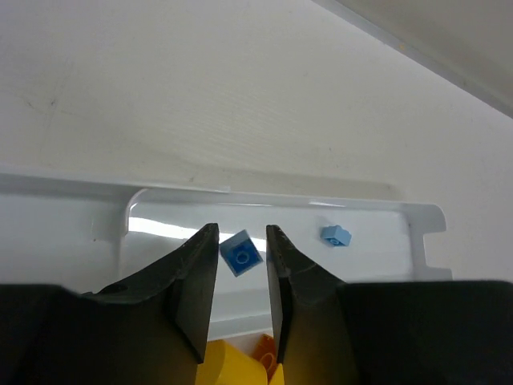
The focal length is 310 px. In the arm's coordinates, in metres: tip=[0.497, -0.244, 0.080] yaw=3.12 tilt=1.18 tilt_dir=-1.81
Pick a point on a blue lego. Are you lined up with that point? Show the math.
Blue lego: at (241, 253)
Spot straight below the gripper: (242, 231)
Offset right in the picture ≈ 0.000 m
Offset up in the picture ≈ -0.010 m
Picture right, in the arm's axes = (cos(yaw), sin(yaw)) = (cos(3.12), sin(3.12)) = (-1.000, 0.022)
Picture up, in the arm's axes = (-sin(yaw), cos(yaw)) = (-0.022, -1.000)
Move = offset right × picture right + offset up × picture up = 0.000 × (-1.000, 0.022) + (-0.010) × (-0.022, -1.000) = (0.000, 0.010) m
New position = tip + move = (0.497, -0.244) + (0.000, 0.010) = (0.497, -0.234) m
Distance to move = √(0.000² + 0.010²) = 0.010 m
Lined up (within 0.02 m)? 0.010 < 0.02, so yes
